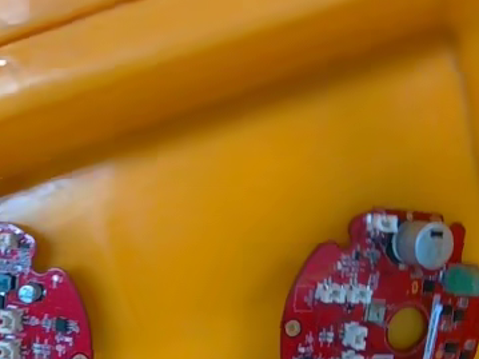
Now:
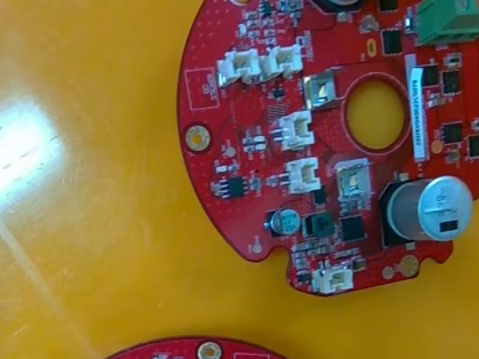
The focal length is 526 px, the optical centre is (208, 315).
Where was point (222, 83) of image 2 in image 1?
[317, 297]
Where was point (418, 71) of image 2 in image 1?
[439, 307]
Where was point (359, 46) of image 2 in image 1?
[407, 285]
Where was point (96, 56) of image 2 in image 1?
[235, 248]
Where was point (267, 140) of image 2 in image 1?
[334, 336]
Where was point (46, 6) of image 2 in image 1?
[211, 209]
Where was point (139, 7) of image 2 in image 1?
[272, 223]
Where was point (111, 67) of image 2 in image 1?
[243, 257]
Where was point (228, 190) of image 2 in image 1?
out of view
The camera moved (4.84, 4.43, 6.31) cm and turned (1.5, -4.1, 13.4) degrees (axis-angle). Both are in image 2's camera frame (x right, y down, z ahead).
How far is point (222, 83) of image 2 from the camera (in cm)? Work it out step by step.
Match in image 1: (317, 297)
Lens distortion: small
Corrected for the turn = (317, 297) rotated by (-1.5, 4.1, -13.4) degrees = (351, 281)
Shift in y = 281 - 83 = 198 px
Pixels from centre = 281 - 315 = -34 px
Depth = (focal length * move down - pixels from centre * move ahead) / shift = (526 * 4.43 - (-34) * 6.31) / 198 = (2330.18 - (-214.54)) / 198 = 2544.72 / 198 = 12.9 cm
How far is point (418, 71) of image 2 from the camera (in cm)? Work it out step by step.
Match in image 1: (439, 307)
Lens distortion: small
Corrected for the turn = (439, 307) rotated by (-1.5, 4.1, -13.4) degrees = (478, 261)
Shift in y = 261 - 71 = 190 px
Pixels from centre = 261 - 315 = -54 px
Depth = (focal length * move down - pixels from centre * move ahead) / shift = (526 * 4.43 - (-54) * 6.31) / 190 = (2330.18 - (-340.74)) / 190 = 2670.92 / 190 = 14.1 cm
